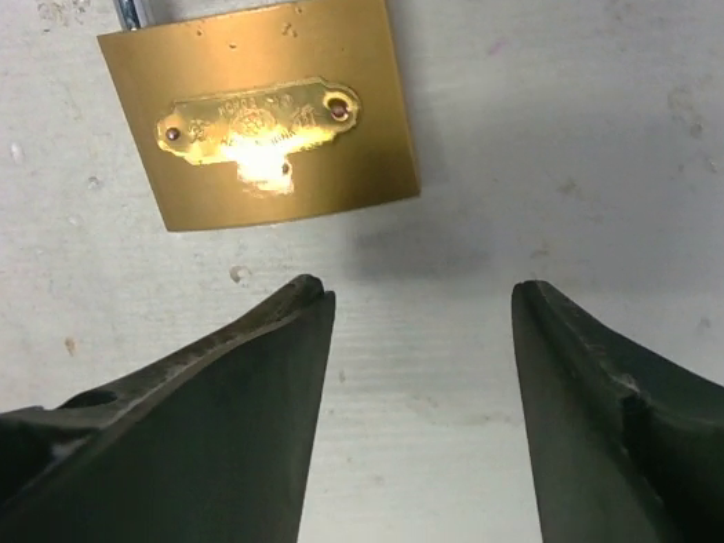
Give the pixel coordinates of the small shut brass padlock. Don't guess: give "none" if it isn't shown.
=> (261, 130)
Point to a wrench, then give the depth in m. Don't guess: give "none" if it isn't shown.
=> none
